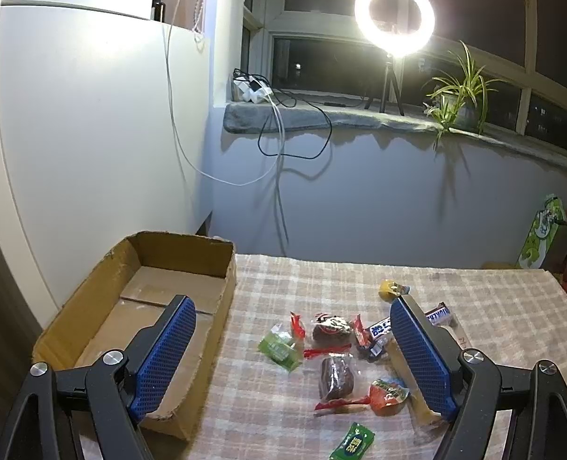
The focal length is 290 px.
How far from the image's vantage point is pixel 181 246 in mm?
397

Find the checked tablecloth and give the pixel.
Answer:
[486, 303]

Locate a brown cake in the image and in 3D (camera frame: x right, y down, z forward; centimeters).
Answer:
[336, 375], at (5.0, 14.1, 24.9)

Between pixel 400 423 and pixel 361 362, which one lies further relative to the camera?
pixel 361 362

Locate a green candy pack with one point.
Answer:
[353,446]

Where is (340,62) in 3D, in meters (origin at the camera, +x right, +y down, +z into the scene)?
(0.295, -0.873, 1.307)

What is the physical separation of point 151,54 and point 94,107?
0.577 feet

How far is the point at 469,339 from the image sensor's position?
0.31 metres

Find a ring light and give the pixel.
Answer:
(394, 18)

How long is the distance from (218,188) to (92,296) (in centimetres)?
59.7

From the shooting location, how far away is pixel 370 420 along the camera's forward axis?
22.7 centimetres

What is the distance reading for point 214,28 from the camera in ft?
2.04

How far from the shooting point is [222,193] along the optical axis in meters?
0.86

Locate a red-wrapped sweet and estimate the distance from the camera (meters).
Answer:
(388, 394), 0.241 meters

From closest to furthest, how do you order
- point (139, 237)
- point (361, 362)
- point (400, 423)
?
point (400, 423)
point (361, 362)
point (139, 237)

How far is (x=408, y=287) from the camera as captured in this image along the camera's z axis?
15.26 inches

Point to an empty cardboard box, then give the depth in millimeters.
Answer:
(134, 312), 331 millimeters

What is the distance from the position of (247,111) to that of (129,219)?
447 millimetres

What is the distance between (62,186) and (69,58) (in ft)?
0.51

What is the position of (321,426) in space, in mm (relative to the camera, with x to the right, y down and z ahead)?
(34, 185, 224)

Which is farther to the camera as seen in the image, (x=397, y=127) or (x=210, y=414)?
(x=397, y=127)

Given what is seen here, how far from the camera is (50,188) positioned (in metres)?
0.25

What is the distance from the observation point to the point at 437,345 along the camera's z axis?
0.08 meters
